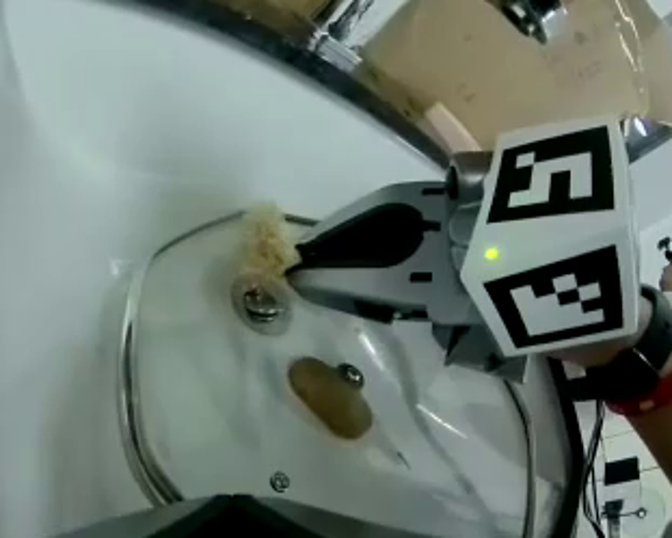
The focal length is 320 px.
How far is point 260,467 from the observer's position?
16.2 cm

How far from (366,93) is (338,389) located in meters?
0.211

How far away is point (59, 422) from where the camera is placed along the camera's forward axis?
0.266 ft

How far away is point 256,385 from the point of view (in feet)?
0.669

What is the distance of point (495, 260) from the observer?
131 millimetres

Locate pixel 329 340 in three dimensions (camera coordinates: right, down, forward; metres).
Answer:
(-0.004, 0.063, 0.291)

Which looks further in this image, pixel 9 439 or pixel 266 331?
pixel 266 331

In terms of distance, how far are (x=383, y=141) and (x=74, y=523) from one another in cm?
32.1

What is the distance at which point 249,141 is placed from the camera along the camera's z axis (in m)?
0.228

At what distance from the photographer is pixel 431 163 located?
1.092 ft

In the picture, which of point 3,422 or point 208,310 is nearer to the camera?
point 3,422

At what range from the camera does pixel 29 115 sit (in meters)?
0.123

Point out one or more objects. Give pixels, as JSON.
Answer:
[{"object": "lid", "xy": [444, 439]}]

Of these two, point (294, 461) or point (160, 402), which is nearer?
point (160, 402)

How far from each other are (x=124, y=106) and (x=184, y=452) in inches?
7.93

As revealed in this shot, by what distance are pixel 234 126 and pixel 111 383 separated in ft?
0.596

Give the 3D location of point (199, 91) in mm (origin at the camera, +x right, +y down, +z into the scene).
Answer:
(-75, -113, 184)

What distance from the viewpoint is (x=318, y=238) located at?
231 millimetres
